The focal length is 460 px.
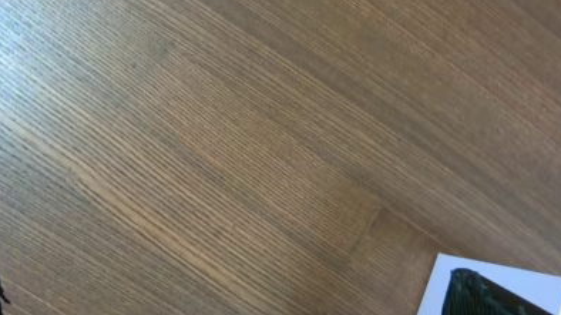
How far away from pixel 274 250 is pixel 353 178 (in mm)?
68

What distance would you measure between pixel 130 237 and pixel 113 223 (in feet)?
0.040

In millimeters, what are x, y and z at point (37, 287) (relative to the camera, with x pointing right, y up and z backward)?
(-128, -69, -234)

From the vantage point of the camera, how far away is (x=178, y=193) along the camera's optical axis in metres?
0.262

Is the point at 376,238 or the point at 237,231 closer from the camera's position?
the point at 237,231

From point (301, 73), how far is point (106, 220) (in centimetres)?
14.7

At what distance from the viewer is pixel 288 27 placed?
29.4cm

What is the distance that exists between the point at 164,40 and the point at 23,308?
166 mm

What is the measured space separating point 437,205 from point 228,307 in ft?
0.492

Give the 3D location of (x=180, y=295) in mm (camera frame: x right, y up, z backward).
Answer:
(-57, -77, -258)

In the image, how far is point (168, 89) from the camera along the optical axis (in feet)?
0.872

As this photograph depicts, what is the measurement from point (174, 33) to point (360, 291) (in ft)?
0.633

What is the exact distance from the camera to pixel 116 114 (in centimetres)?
25.5

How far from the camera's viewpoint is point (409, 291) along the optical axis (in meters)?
0.304

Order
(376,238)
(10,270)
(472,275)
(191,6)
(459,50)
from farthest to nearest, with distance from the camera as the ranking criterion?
(459,50) → (376,238) → (191,6) → (10,270) → (472,275)

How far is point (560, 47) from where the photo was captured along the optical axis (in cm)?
36.3

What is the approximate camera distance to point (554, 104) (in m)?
0.356

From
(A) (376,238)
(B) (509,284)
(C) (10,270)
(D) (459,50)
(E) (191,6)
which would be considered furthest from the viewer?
(D) (459,50)

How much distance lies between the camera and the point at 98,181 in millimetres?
248

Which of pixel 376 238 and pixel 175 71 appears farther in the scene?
pixel 376 238

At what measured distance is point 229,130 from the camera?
0.276 metres

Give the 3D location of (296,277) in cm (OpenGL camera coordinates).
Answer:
(0.9, -7.0, -28.1)

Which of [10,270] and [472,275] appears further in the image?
[10,270]
